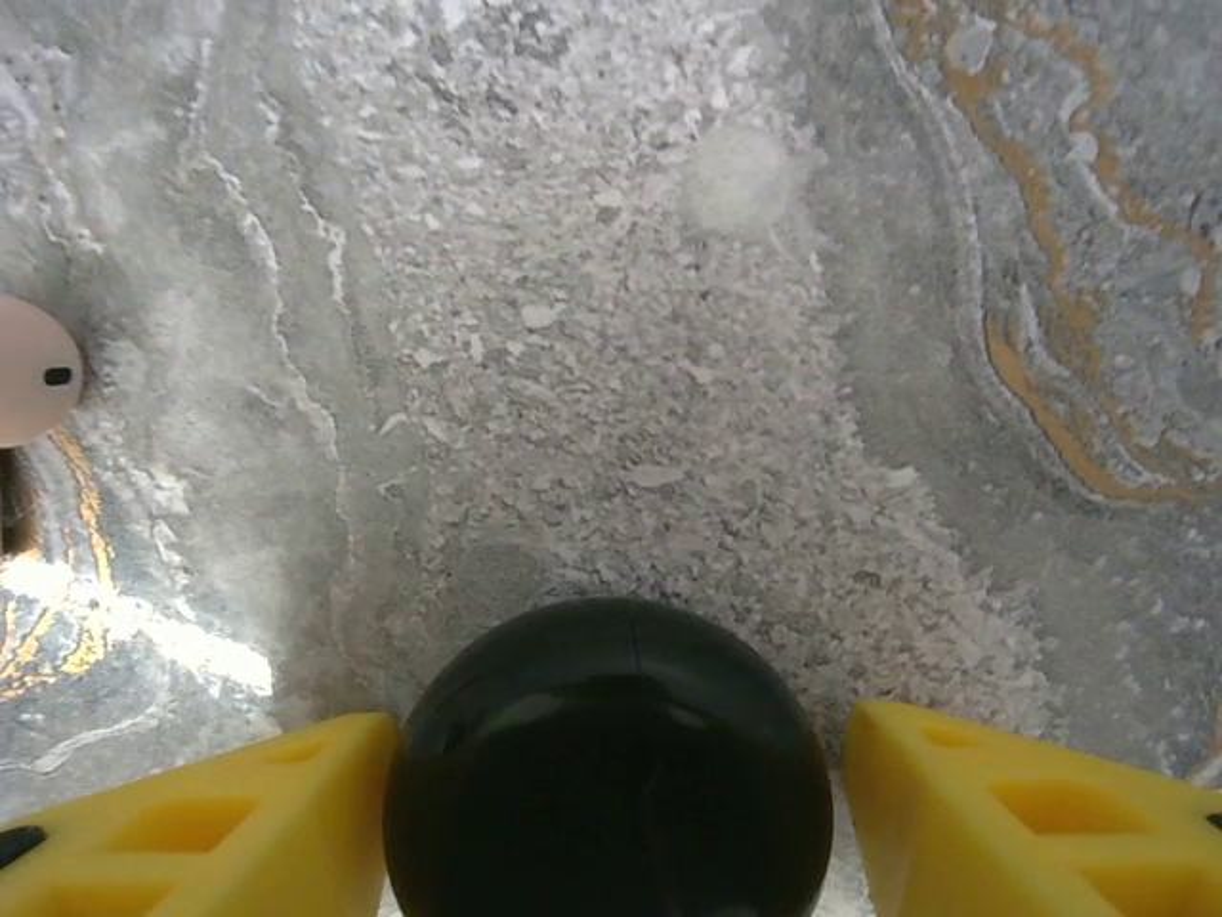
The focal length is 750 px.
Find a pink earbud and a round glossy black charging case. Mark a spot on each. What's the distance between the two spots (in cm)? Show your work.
Pink earbud: pixel (41, 358), depth ≈ 8.2 cm
Round glossy black charging case: pixel (604, 763), depth ≈ 7.4 cm
Offset across the image ≈ 7.5 cm
Depth offset = 8.2 - 7.4 = 0.8 cm
Straight-line distance = sqrt(offset across the image^2 + depth offset^2) = sqrt(7.5^2 + 0.8^2) = 7.5 cm
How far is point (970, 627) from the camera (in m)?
0.093
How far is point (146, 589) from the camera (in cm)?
9.0
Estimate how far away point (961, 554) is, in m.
0.091
